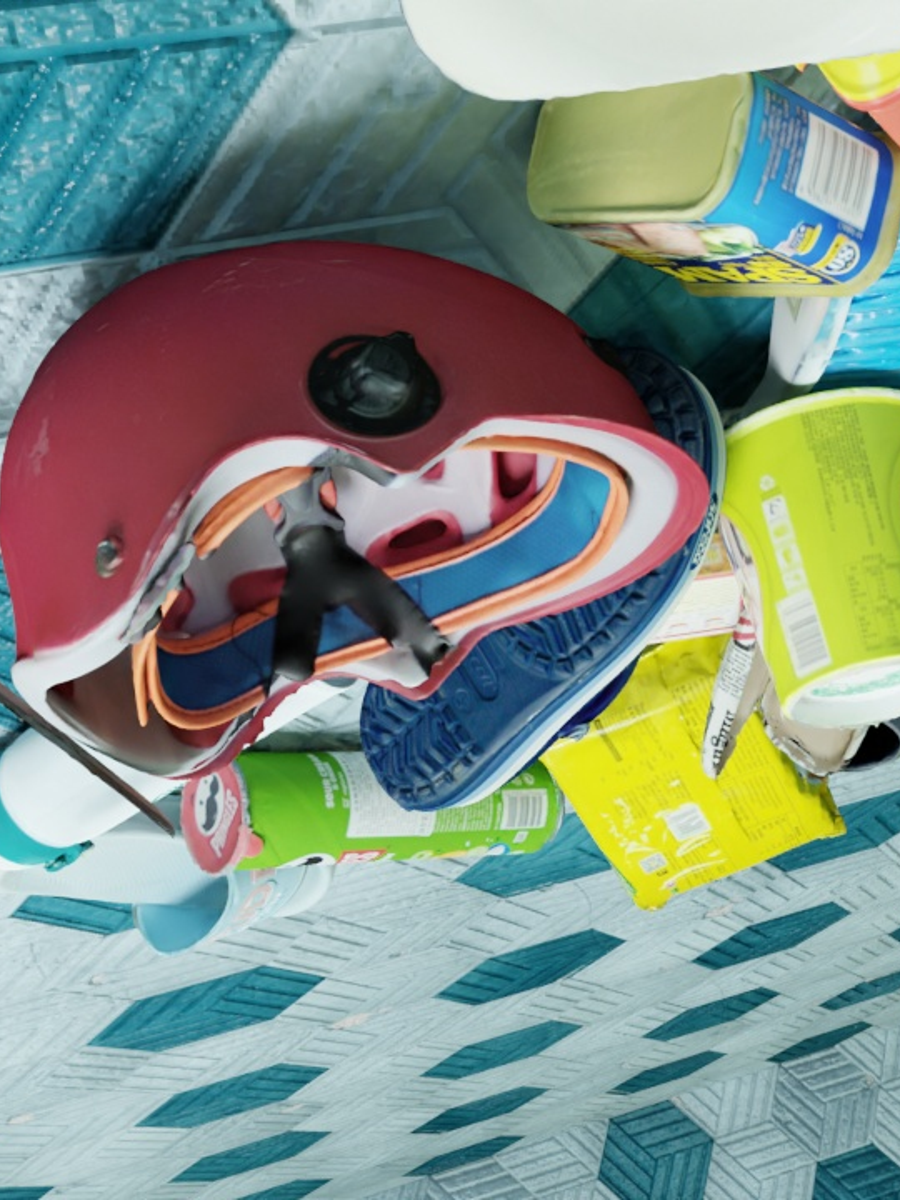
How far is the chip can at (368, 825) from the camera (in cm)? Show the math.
Edge pixels: (181, 820), (562, 794)
Real size across the line of sight ≈ 23.2 cm
Apparent size = √((562 − 181)² + (820 − 794)²) = 382 px
Focal length ≈ 1530 px
Distance = focal length × real size / apparent size = 1530 × 23.2 / 382 = 92.9 cm
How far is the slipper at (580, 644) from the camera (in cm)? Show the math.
Edge pixels: (694, 375), (407, 810)
Real size across the line of sight ≈ 23.9 cm
Apparent size = √((694 − 407)² + (810 − 375)²) = 521 px
Distance = focal length × real size / apparent size = 1530 × 23.9 / 521 = 70.2 cm
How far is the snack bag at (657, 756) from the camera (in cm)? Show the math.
Edge pixels: (641, 656), (777, 855)
Real size across the line of sight ≈ 14.9 cm
Apparent size = √((777 − 641)² + (855 − 656)²) = 241 px
Distance = focal length × real size / apparent size = 1530 × 14.9 / 241 = 94.6 cm
